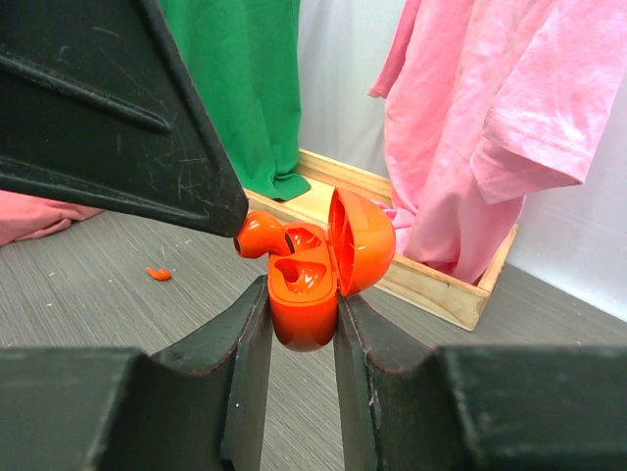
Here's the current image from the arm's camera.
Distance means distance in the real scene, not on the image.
Operator: how far away is the spot at pixel (538, 250) from the spot at pixel (214, 286)
Answer in a sentence.
Robot: That's roughly 48.2cm.
Operator: Quick one: the spot at pixel (318, 47) or the spot at pixel (214, 286), which is farther out from the camera? Tell me briefly.
Robot: the spot at pixel (318, 47)
Operator: What's the depth of the spot at pixel (458, 433) in this frame? Answer in a sentence.
Robot: The spot at pixel (458, 433) sits about 3.2cm away.
Operator: I want to know how far the spot at pixel (616, 292) is from the camera. Answer in a sentence.
Robot: The spot at pixel (616, 292) sits about 52.3cm away.
Operator: The spot at pixel (459, 281) closer than 70cm to the lens? Reply YES or NO.
Robot: YES.
